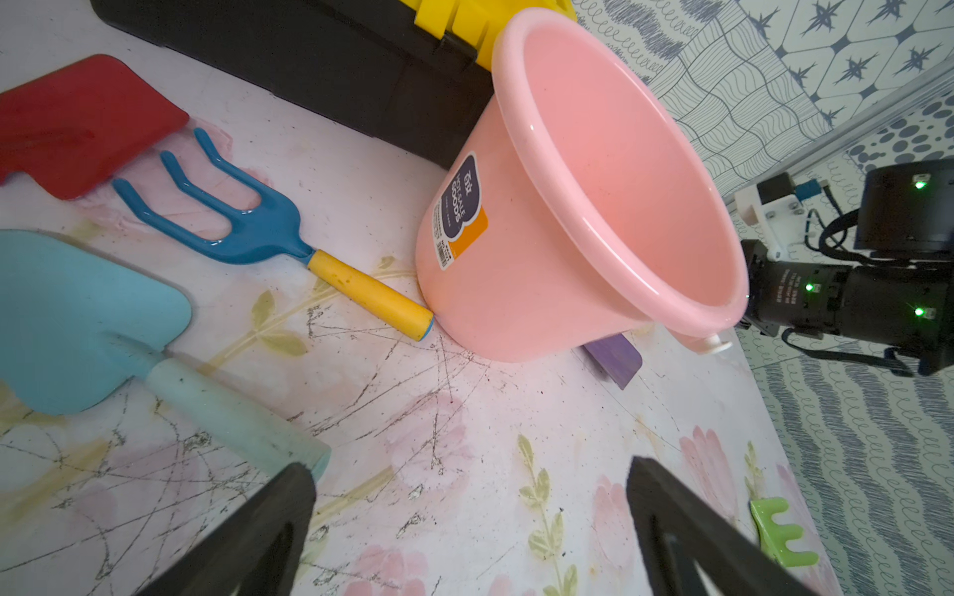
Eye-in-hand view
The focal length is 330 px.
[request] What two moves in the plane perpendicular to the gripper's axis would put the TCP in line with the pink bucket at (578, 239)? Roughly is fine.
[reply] 5 cm right and 4 cm up.
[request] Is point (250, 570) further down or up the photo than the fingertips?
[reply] Down.
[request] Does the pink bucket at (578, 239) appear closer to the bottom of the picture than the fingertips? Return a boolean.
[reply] False.
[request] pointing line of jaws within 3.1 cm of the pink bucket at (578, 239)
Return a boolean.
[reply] False
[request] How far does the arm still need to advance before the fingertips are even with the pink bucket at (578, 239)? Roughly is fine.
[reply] 7 cm.
